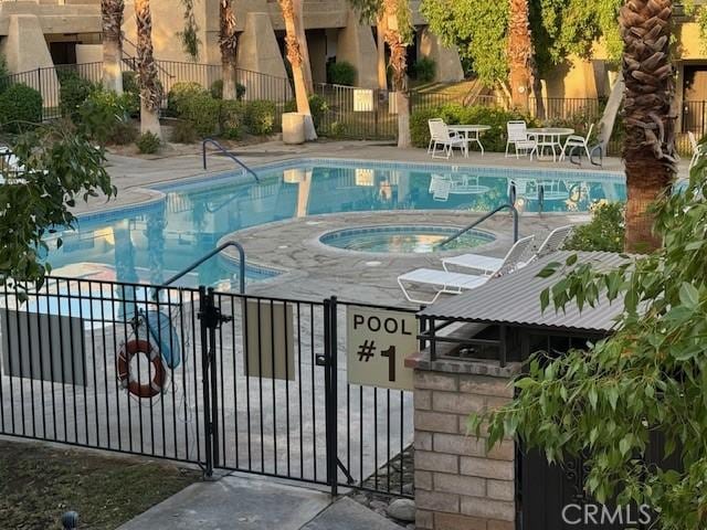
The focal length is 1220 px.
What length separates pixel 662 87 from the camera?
12.2 m

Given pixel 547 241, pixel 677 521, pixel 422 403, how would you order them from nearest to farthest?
pixel 677 521 < pixel 422 403 < pixel 547 241

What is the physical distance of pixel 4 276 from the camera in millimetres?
8250

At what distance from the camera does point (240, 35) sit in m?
42.5

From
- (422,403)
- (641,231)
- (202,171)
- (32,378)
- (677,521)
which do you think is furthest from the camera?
(202,171)

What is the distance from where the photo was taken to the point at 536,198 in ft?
82.6

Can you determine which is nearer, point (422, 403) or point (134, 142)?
point (422, 403)

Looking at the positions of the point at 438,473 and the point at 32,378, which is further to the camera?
the point at 32,378

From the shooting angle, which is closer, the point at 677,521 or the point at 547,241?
the point at 677,521

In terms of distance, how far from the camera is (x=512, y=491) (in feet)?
24.1

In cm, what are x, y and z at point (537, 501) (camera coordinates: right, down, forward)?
(109, 140, 724)

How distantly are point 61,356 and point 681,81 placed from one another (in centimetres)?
2749

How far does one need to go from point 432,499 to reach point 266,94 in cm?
3492

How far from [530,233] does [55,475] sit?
1197 cm

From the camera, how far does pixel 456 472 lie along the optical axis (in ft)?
24.6

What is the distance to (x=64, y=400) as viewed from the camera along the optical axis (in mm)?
9586

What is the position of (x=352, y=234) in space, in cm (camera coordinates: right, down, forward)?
(-1, -52, 2083)

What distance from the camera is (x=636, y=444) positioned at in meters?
3.52

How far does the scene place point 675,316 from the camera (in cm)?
305

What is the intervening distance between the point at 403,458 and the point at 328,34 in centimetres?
4071

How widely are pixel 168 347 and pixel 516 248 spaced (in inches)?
230

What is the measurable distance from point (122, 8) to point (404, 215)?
468 inches

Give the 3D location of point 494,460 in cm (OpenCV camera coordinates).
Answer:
(85, 118, 737)
